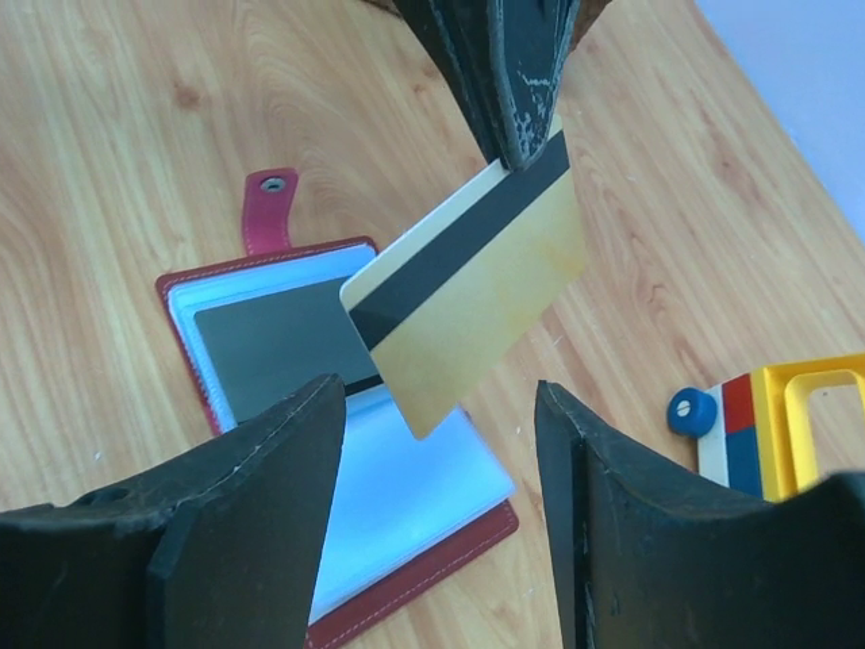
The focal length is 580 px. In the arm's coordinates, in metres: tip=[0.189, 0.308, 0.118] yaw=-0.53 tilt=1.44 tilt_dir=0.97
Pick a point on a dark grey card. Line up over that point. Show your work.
Dark grey card: pixel (281, 338)
Spot straight below the gripper: (437, 391)
Offset right in the image ≈ -0.028 m
Offset up in the image ≈ 0.056 m
Image right, in the arm's axes = (cos(yaw), sin(yaw)) = (cos(-0.53), sin(-0.53)) = (0.863, -0.506)
Image up, in the arm's axes = (-sin(yaw), cos(yaw)) = (0.506, 0.863)
Move = offset right × image right + offset up × image up = -0.028 × (0.863, -0.506) + 0.056 × (0.506, 0.863) = (0.004, 0.062) m
New position = tip + move = (0.189, 0.308) + (0.004, 0.062) = (0.193, 0.370) m
Distance to move = √(0.004² + 0.062²) = 0.062 m
Lined up before the move (within 0.02 m)? 0.062 ≥ 0.02, so no
